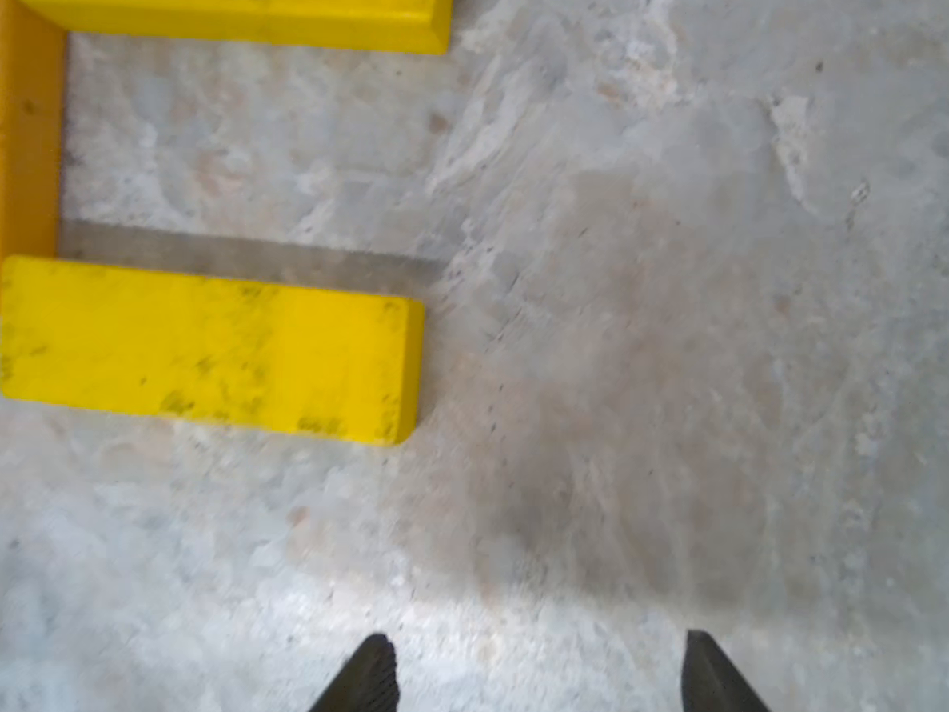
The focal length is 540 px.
- How far does the hand need to go straight ahead to be even with the yellow blocks at pixel [210, 348] (inches)?
- About 1.6 inches.
- Relative to my gripper, is the yellow blocks at pixel [210, 348] on the left or the right?
- Left.
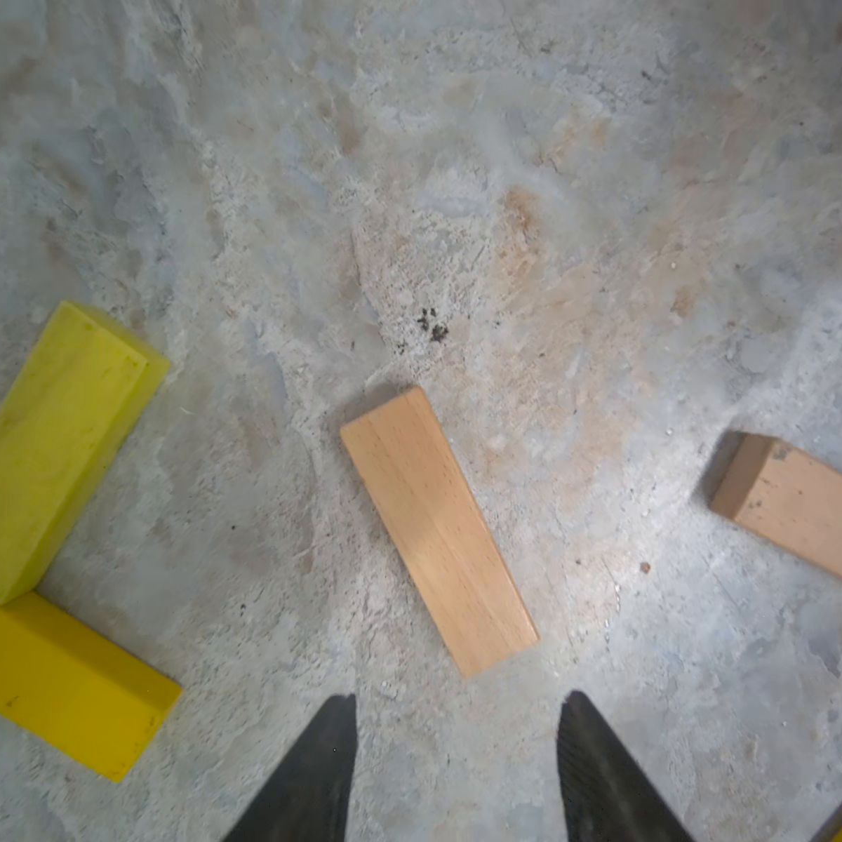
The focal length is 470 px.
- How far does the hand need to go straight ahead to be even with the tan block at pixel [438, 532] (inches)?
- About 2.2 inches.
- Relative to my gripper, is the yellow bar at pixel [37, 451] on the left or the right?
- Left.
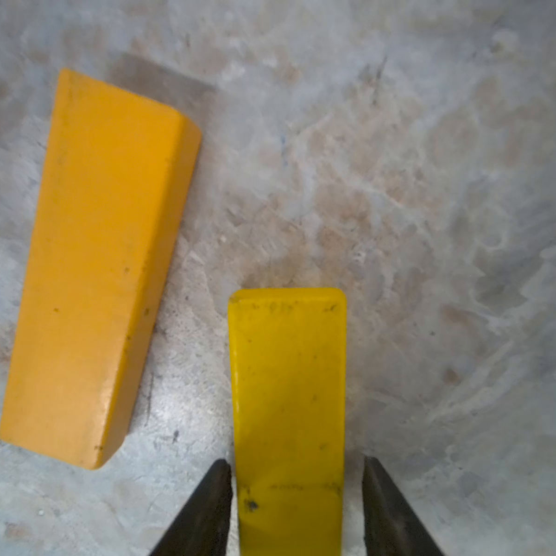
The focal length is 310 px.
- How far does the hand need to go straight ahead to be even with the amber block at pixel [101, 268] (inches)?
- About 0.4 inches.
- Relative to my gripper, is the amber block at pixel [101, 268] on the left or the right?
- Left.
